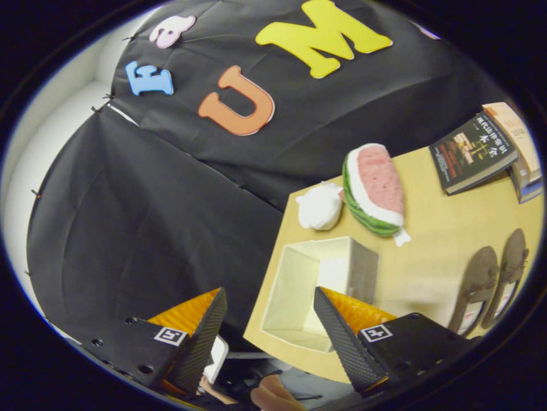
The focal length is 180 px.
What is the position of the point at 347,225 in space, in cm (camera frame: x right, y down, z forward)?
(23.9, 7.4, 56.0)

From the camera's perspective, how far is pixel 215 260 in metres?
1.010

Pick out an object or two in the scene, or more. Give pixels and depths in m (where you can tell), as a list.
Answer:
- storage box (354, 269): 0.313 m
- watermelon-slice plush (375, 191): 0.383 m
- white soft ball (320, 206): 0.555 m
- yellow-tan table (434, 239)

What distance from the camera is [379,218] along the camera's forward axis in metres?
0.367

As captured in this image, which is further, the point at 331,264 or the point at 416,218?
the point at 331,264

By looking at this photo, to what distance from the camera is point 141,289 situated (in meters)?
0.748

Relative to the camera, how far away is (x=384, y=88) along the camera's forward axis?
39.1cm

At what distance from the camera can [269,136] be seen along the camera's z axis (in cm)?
77.3

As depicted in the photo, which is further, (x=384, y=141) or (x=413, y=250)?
(x=384, y=141)

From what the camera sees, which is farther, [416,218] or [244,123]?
[244,123]

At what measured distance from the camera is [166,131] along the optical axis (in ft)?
3.010

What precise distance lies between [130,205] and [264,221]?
0.869m

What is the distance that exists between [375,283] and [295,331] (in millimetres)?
263

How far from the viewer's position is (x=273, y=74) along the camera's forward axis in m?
0.500

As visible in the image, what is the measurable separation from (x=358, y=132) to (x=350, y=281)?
1.970ft

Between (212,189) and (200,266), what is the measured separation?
0.540 meters

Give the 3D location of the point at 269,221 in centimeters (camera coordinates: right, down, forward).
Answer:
(-2.4, 11.8, 120.5)

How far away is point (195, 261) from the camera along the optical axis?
95.8cm
